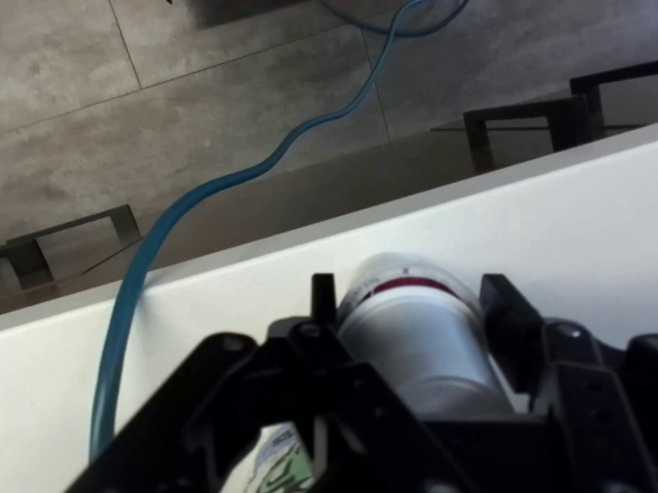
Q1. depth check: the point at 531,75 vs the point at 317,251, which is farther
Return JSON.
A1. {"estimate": "point at 531,75"}

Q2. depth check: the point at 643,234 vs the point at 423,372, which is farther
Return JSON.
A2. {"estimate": "point at 643,234"}

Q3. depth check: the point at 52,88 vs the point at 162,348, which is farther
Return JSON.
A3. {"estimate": "point at 52,88"}

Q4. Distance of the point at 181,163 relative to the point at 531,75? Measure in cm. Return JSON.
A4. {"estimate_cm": 74.4}

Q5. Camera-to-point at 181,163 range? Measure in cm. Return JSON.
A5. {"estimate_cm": 107.4}

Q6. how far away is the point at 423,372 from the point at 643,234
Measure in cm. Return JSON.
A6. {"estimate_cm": 14.9}

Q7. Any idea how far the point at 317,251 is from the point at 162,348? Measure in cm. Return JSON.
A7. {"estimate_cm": 8.0}

